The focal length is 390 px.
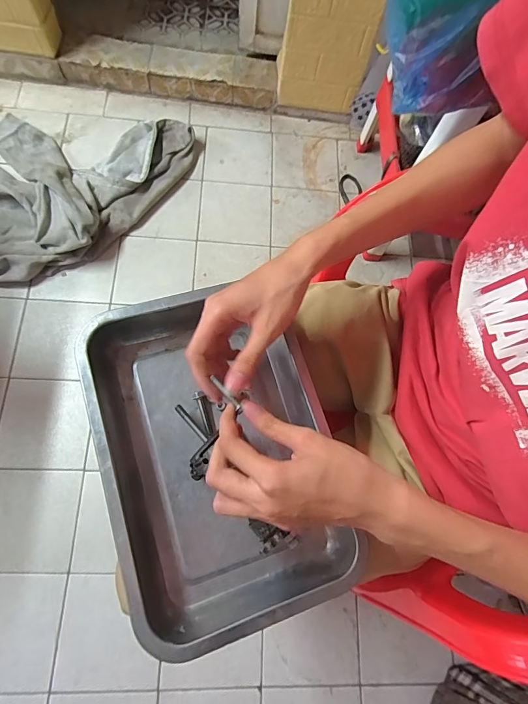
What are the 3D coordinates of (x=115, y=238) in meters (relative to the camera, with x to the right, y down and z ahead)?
(-0.404, -0.308, 1.054)

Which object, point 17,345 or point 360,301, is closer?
point 360,301

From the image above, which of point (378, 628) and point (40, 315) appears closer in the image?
point (378, 628)

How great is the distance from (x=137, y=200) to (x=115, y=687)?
114.5 centimetres

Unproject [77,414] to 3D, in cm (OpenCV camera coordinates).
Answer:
(-44.3, 14.8, 92.1)

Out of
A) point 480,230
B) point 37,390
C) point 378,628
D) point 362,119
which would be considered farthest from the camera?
point 362,119

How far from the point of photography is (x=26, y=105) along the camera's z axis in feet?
4.045

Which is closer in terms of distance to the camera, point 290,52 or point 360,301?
point 360,301

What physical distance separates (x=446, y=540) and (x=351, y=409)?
0.253 m

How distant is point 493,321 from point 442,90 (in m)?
0.382

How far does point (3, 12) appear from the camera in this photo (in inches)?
42.42

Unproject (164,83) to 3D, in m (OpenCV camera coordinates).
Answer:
(-0.315, -0.849, 1.224)

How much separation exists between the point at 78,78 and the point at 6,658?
5.149 ft

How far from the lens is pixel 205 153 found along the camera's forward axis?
119.3 cm

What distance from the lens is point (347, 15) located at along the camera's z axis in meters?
1.006

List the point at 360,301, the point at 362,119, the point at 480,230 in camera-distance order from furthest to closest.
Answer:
the point at 362,119, the point at 360,301, the point at 480,230

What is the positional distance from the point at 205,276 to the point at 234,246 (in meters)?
0.125

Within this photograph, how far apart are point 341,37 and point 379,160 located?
34.8cm

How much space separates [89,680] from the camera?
775 mm

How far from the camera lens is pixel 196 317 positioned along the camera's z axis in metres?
0.426

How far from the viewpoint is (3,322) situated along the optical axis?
986mm

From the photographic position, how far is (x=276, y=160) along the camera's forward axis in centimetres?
120.2

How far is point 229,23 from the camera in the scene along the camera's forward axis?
135.6cm
